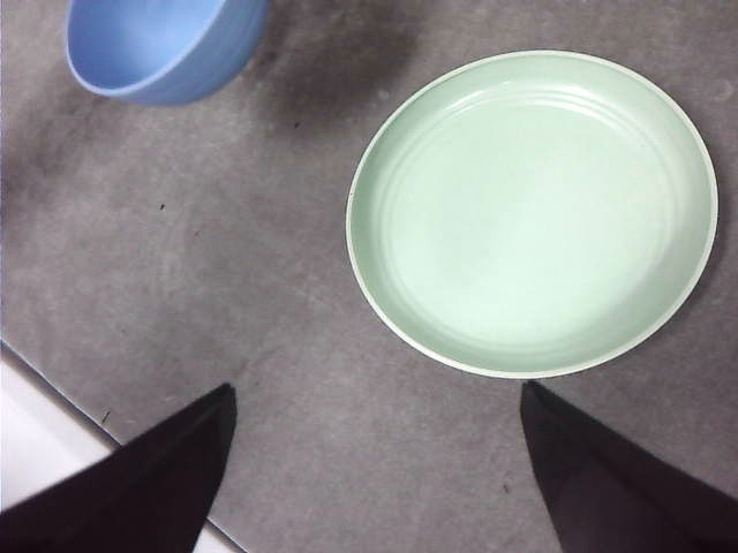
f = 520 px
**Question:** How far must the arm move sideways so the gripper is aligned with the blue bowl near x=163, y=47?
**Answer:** Left: 143 mm

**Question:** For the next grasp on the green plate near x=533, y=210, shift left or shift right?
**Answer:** Right

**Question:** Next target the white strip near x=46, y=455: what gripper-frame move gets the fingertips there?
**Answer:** Left: 229 mm / down: 175 mm / forward: 187 mm

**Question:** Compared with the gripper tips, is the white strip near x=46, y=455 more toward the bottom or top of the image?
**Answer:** Bottom

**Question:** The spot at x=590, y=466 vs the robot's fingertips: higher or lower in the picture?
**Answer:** Lower

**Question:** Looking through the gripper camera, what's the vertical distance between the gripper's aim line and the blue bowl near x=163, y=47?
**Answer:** Up: 87 mm

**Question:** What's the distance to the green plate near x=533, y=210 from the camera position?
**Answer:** 316 mm

